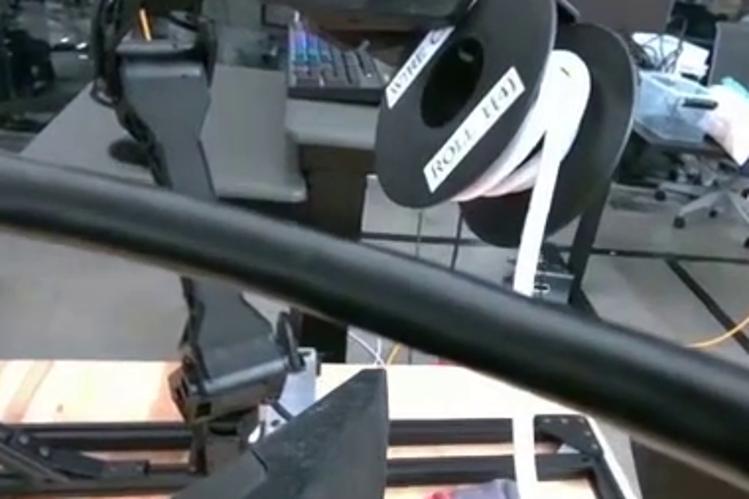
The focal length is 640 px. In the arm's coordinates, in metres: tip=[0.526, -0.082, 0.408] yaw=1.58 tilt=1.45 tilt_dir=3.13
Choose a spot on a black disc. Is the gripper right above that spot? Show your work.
Black disc: at (432, 152)
Going straight down, the gripper lands: below the picture
Error right in the picture ~ -0.019 m
Error up in the picture ~ 0.074 m
Picture right, in the arm's axes = (cos(yaw), sin(yaw)) = (cos(1.58), sin(1.58)) = (-0.009, 1.000)
Picture up, in the arm's axes = (-sin(yaw), cos(yaw)) = (-1.000, -0.009)
Move = error right * picture right + error up * picture up = -0.019 * (-0.009, 1.000) + 0.074 * (-1.000, -0.009) = (-0.074, -0.020) m
Goal = tip + move = (0.526, -0.082) + (-0.074, -0.020) = (0.452, -0.102) m
Length of the move = sqrt((-0.074)**2 + (-0.020)**2) = 0.077 m
Lined up (within 0.02 m)? 0.077 >= 0.02, so no
